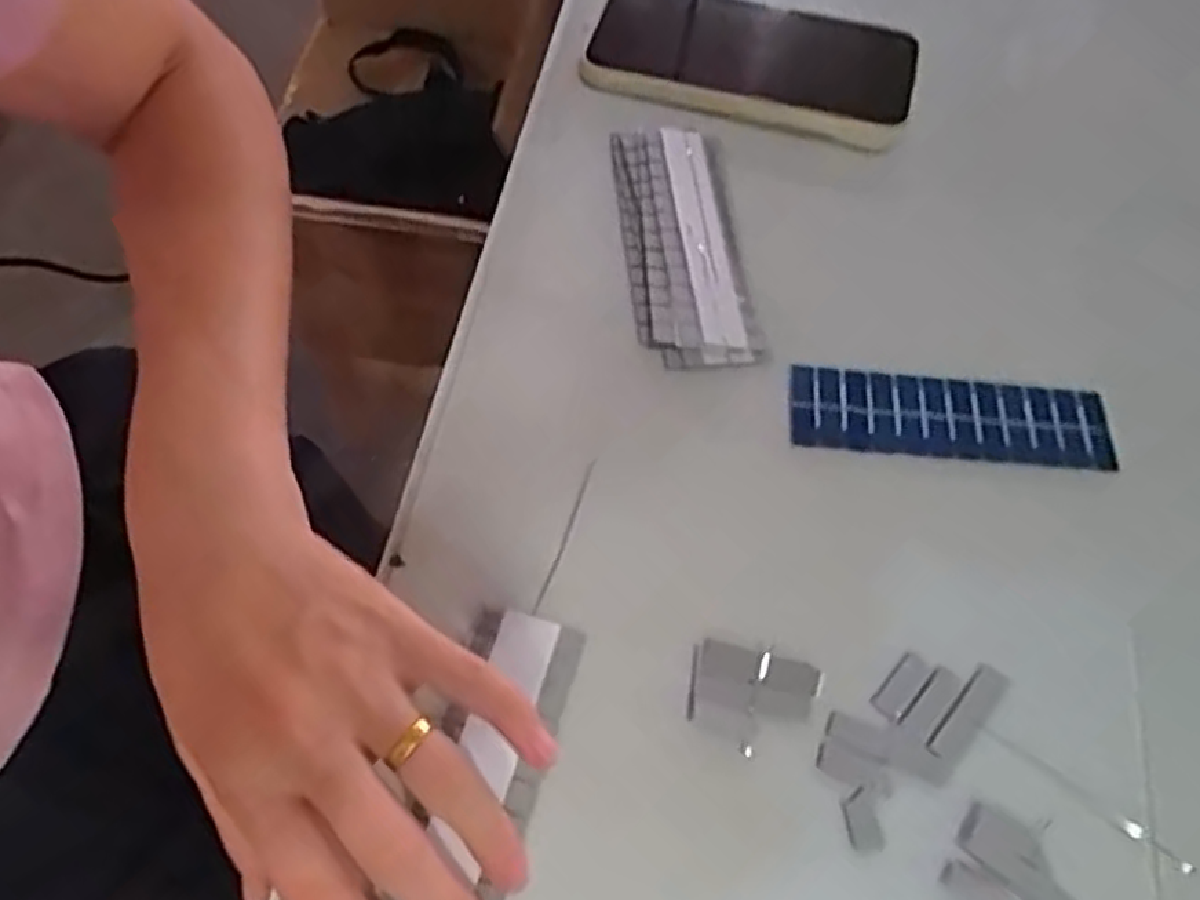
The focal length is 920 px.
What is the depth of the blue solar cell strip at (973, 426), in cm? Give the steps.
Endpoints: (790, 405), (1111, 434)
True size: about 12.8 cm
Size in pixels = sqrt((1111 - 790)^2 + (434 - 405)^2) = 322 px
Distance from the camera = focal length * true size / size in pixels = 920 * 12.8 / 322 = 36.6 cm
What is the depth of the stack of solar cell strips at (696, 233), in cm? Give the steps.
Endpoints: (645, 131), (707, 368)
True size: about 10.7 cm
Size in pixels = sqrt((707 - 645)^2 + (368 - 131)^2) = 245 px
Distance from the camera = focal length * true size / size in pixels = 920 * 10.7 / 245 = 40.2 cm
